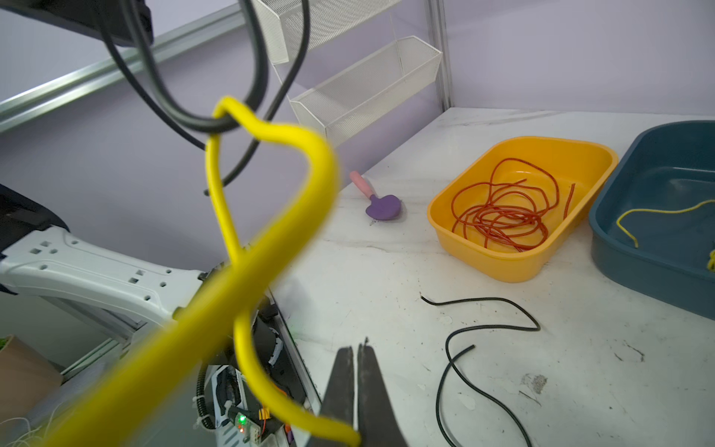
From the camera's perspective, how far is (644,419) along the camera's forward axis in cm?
20.5

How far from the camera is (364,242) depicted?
0.482m

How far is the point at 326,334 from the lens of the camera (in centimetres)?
36.9

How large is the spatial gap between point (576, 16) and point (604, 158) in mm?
333

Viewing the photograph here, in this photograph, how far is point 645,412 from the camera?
208 mm

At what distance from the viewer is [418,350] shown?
1.006ft

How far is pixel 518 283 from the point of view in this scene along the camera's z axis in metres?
0.320

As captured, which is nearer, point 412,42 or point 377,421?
point 377,421

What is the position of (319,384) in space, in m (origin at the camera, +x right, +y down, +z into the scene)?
(-0.043, 0.202, 0.320)

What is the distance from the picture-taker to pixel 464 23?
655mm

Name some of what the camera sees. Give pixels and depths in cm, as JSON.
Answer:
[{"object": "purple heart-shaped toy", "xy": [383, 207], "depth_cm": 53.3}]

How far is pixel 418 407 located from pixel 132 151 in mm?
590

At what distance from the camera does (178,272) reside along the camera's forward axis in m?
0.303

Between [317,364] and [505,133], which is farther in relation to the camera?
[505,133]

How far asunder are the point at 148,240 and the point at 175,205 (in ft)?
0.282

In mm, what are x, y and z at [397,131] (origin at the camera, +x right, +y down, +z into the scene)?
(132, -238, 756)

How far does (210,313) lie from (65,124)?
58.9 cm

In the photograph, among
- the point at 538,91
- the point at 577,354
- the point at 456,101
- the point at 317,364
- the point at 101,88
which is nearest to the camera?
the point at 577,354
